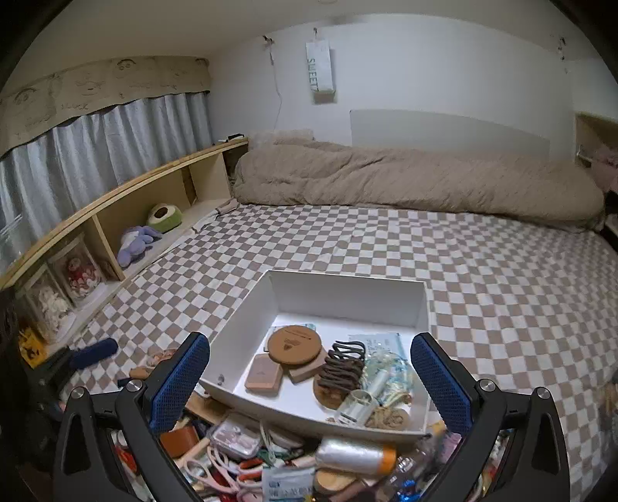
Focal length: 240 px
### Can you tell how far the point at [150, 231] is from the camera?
776 mm

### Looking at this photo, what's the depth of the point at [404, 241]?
691 mm

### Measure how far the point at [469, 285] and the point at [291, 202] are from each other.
778 mm

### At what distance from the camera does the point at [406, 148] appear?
941 mm

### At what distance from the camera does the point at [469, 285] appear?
493 mm

